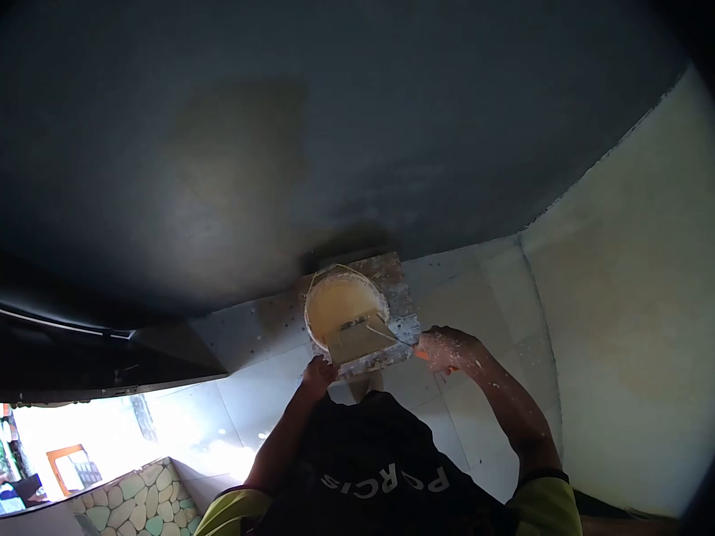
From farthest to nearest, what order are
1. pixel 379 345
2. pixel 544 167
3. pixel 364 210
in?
pixel 544 167 → pixel 364 210 → pixel 379 345

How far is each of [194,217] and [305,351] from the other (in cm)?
102.7

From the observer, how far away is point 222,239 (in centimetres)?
81.5

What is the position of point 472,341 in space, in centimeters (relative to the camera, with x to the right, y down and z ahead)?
(17.5, 10.8, 37.9)

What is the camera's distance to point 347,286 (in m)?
0.969

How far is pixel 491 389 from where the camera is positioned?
354mm

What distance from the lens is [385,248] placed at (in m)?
1.218

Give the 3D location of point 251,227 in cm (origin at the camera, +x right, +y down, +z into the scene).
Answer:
(-32.8, -12.9, 80.4)

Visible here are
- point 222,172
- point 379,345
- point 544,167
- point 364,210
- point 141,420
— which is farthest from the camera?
point 141,420

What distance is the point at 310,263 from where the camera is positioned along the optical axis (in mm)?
1198

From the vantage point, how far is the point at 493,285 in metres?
1.645

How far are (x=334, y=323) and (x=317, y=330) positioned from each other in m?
0.065

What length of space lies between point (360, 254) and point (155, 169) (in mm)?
847

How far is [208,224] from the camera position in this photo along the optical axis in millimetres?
735

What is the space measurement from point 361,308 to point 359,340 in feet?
0.575

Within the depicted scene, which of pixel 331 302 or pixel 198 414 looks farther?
pixel 198 414

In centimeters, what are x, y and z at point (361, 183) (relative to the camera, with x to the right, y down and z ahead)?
(1.5, -23.9, 75.5)

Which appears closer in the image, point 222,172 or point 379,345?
point 222,172

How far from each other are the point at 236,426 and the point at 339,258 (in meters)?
1.149

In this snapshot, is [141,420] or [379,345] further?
[141,420]

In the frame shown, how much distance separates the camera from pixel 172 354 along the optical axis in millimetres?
1460

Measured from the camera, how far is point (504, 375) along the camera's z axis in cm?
35.9

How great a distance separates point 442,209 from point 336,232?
0.463 metres
